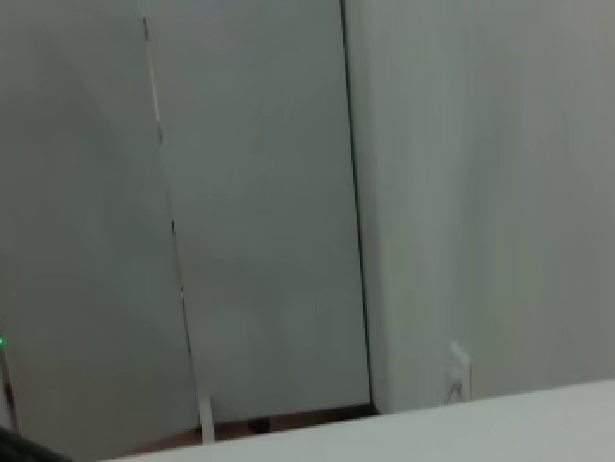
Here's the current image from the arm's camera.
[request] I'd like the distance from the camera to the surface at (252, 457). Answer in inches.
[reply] Roughly 28 inches.
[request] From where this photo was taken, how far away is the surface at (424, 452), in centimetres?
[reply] About 69 centimetres from the camera.
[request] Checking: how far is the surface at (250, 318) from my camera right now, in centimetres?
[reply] Roughly 194 centimetres from the viewpoint.
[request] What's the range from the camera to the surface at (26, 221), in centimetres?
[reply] I'd estimate 188 centimetres.
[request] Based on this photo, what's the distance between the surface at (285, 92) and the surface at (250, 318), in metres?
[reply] Looks like 0.43 metres.
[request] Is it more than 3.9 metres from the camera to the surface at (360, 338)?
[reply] No.
